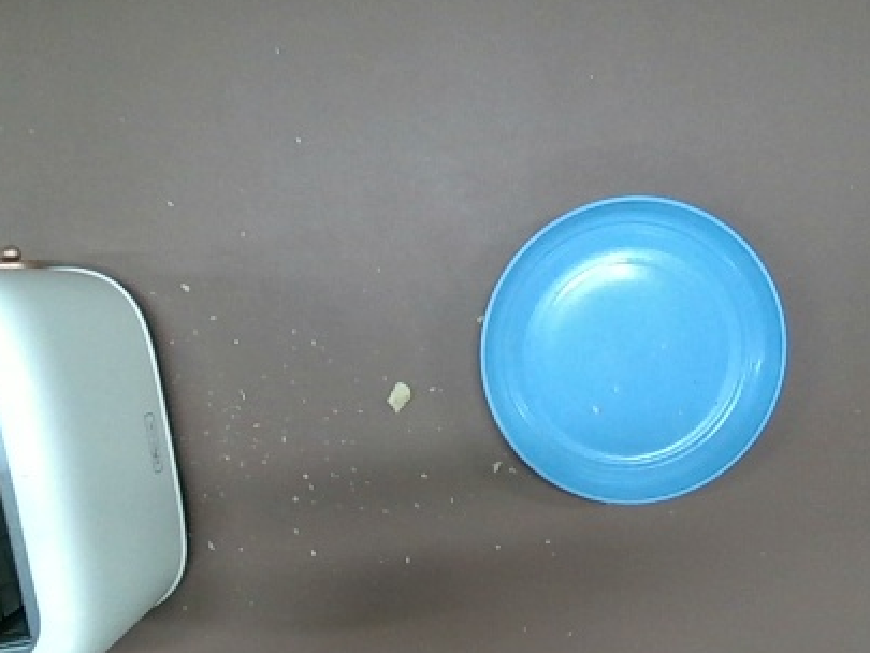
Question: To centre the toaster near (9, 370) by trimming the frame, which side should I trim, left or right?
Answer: right

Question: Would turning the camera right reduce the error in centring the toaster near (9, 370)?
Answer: no

